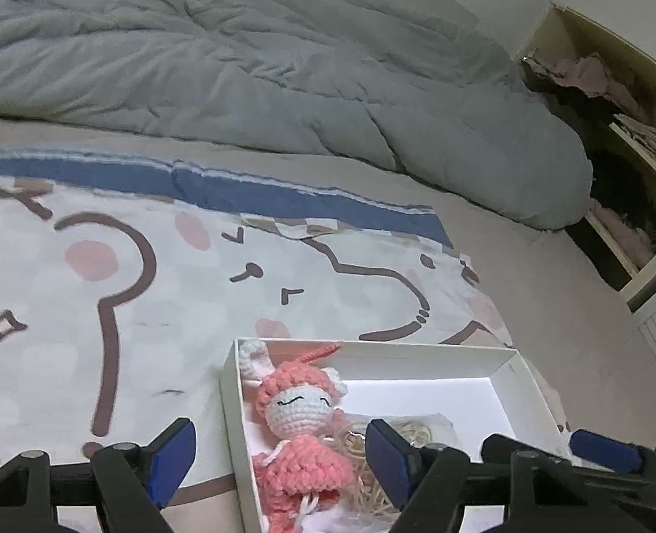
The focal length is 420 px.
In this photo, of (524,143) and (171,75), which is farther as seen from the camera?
(524,143)

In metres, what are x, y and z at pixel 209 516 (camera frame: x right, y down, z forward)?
(-0.070, 0.151, 0.215)

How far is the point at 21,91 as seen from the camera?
0.386 m

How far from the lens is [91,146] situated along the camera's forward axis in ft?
1.415

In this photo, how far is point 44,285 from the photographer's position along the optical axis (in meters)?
0.265

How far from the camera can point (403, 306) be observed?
0.456 meters

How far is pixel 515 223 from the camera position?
907 mm

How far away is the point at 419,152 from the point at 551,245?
0.458 m

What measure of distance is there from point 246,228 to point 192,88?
0.248 metres

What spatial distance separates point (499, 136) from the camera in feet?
2.965

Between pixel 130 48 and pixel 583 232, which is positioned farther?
pixel 583 232

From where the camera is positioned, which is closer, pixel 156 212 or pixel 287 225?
pixel 156 212

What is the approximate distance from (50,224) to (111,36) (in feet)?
1.076

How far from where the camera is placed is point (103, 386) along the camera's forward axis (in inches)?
9.44

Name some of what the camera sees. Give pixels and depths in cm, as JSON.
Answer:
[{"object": "white open box", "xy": [524, 375], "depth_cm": 40.5}, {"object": "grey duvet", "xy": [198, 42], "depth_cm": 54.2}, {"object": "pink crocheted bunny doll", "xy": [301, 425], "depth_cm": 25.2}]

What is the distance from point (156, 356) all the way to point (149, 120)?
36.2 cm

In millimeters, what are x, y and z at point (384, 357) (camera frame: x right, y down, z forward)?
(48, 75, 343)

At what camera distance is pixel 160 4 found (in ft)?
1.937
